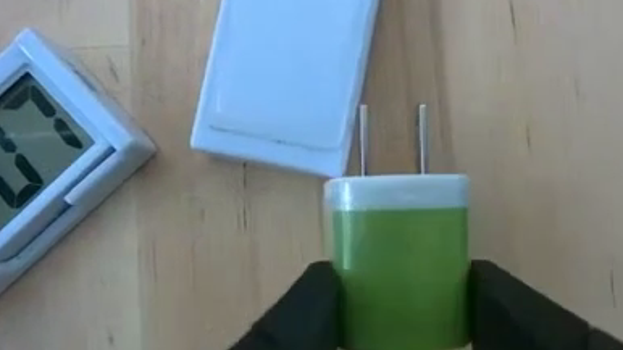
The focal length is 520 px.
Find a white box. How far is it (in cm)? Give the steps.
Pixel: (281, 91)
Edge pixels: (218, 14), (368, 45)
Size in the image = √((368 - 218)² + (45 - 14)²) = 153 px
True size ≈ 3.3 cm
Depth = focal length · true size / size in the image = 520 · 3.3 / 153 = 11.2 cm
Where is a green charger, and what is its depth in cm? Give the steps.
Pixel: (396, 215)
Edge pixels: (329, 231), (467, 228)
Size in the image = √((467 - 329)² + (231 - 228)²) = 138 px
True size ≈ 2.7 cm
Depth = focal length · true size / size in the image = 520 · 2.7 / 138 = 10.2 cm
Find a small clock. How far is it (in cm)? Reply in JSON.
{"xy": [29, 145], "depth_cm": 11.0}
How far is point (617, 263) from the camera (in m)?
0.128
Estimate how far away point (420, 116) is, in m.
0.127
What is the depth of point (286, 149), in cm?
10.9
